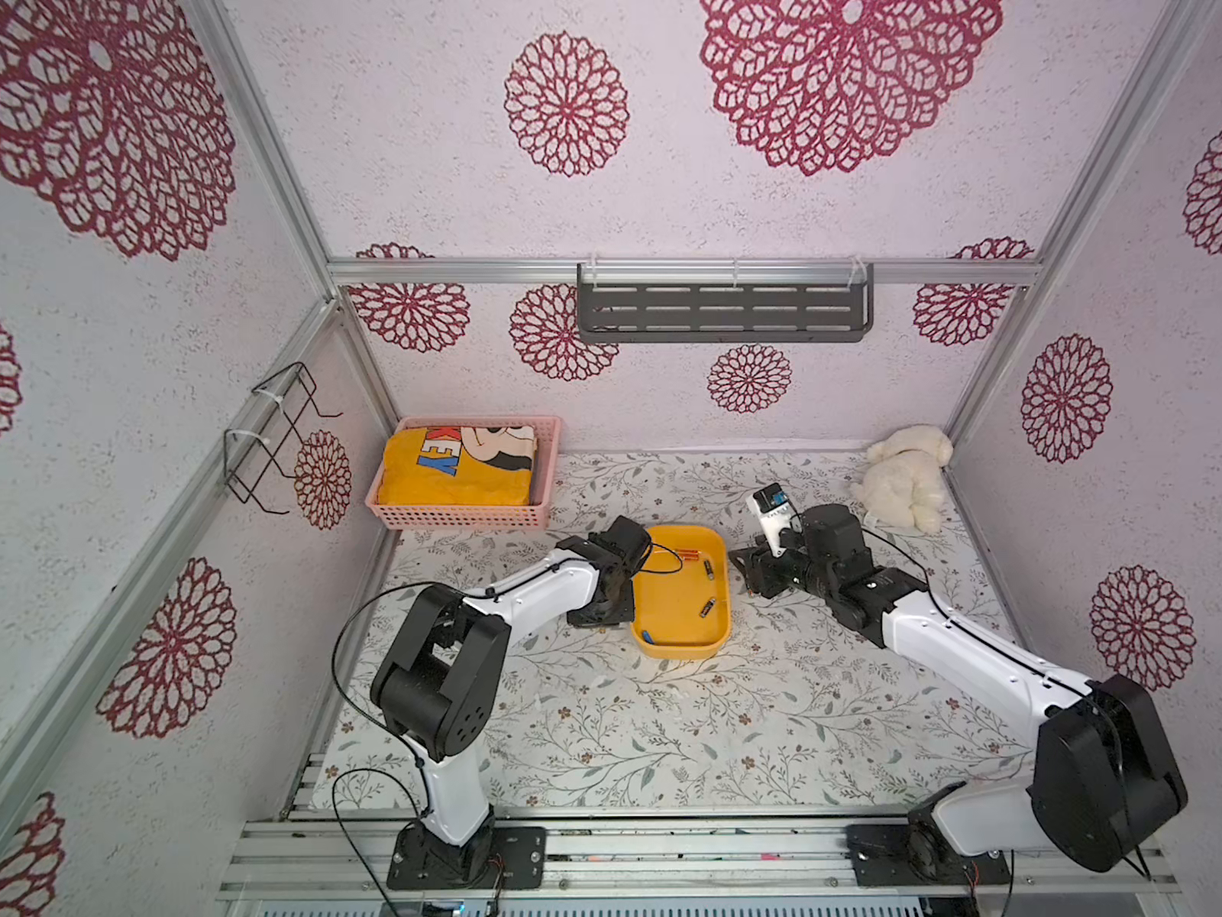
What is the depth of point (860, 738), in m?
0.858
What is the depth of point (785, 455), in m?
1.252
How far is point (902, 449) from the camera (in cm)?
114.3
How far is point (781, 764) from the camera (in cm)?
83.6
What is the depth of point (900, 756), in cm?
84.4
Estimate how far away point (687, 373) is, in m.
1.142
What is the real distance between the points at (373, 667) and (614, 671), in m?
0.394
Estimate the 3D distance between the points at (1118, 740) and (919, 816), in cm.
27.3
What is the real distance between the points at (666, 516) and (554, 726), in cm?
45.1
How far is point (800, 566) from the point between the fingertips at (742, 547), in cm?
14.5
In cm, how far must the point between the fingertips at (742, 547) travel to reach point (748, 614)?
18.7
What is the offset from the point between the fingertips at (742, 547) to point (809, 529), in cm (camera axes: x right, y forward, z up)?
5.0, -18.9, 3.5
